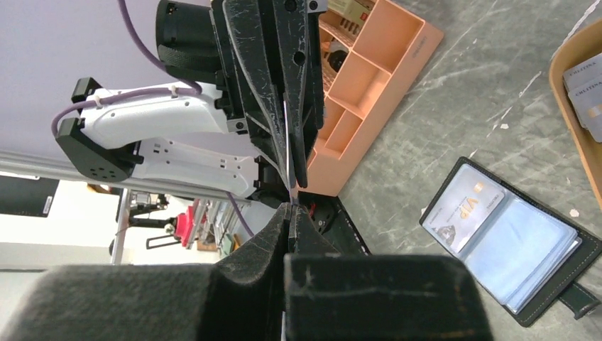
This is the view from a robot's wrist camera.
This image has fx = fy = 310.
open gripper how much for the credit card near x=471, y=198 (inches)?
2.2
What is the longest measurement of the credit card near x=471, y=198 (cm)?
9.0
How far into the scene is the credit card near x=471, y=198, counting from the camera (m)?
0.351
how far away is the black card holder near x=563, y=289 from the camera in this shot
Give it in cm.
27.0
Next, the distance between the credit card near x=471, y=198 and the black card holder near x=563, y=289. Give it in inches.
4.6
